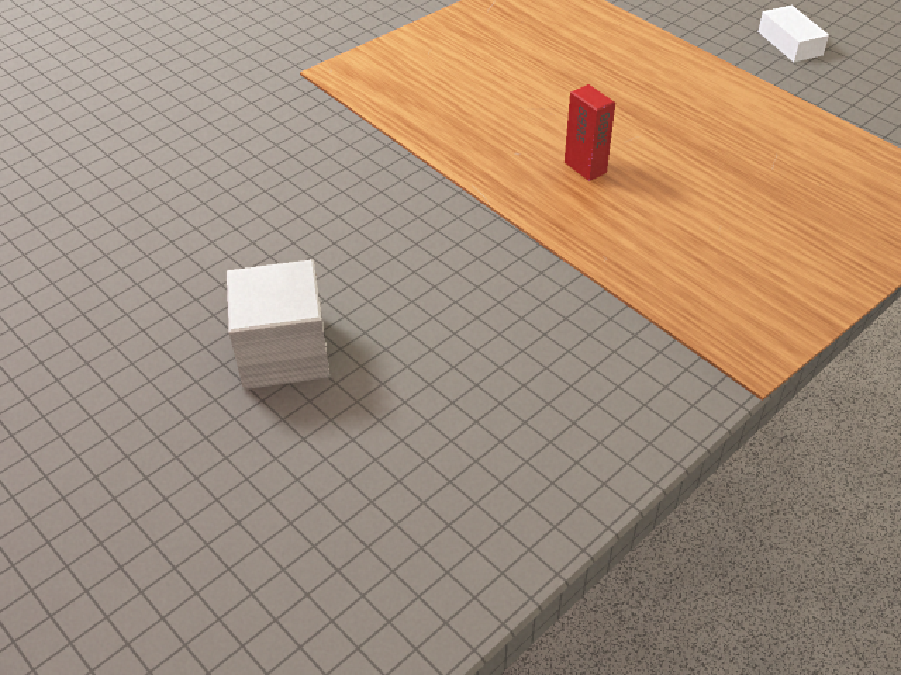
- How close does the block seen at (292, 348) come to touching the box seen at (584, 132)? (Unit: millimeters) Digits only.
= 187
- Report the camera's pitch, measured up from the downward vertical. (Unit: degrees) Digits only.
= 43
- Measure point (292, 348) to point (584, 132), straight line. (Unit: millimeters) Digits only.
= 224
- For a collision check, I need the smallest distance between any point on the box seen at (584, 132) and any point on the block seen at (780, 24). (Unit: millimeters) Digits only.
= 190
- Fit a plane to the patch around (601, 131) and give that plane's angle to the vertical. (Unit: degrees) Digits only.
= 0
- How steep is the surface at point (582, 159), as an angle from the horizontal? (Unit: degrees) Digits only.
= 90
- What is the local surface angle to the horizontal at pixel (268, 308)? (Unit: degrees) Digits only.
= 0
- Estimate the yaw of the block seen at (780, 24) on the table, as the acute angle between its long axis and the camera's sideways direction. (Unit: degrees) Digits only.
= 69
